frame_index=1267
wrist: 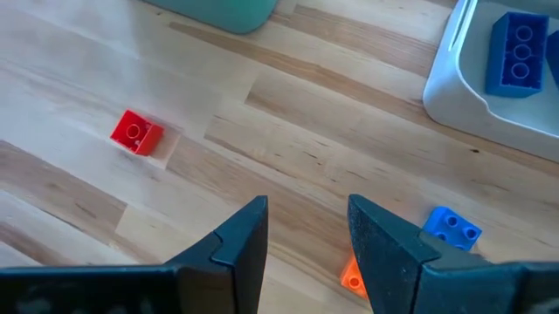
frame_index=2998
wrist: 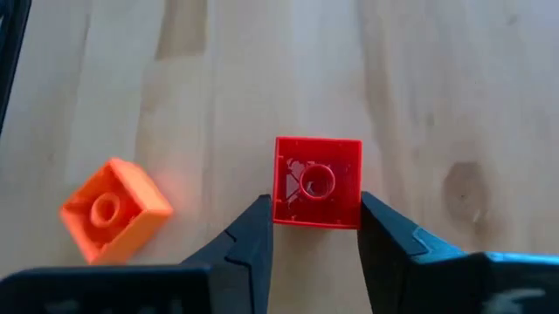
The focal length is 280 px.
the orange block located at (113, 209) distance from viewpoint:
4.8 in.
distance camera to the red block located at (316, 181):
3.9 in.
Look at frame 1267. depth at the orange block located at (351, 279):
8.9 in.
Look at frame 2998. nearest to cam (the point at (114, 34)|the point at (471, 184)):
The point at (471, 184).
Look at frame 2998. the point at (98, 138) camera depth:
6.2 in.
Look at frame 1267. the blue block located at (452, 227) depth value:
8.7 in.
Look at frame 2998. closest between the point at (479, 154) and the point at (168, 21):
The point at (479, 154).
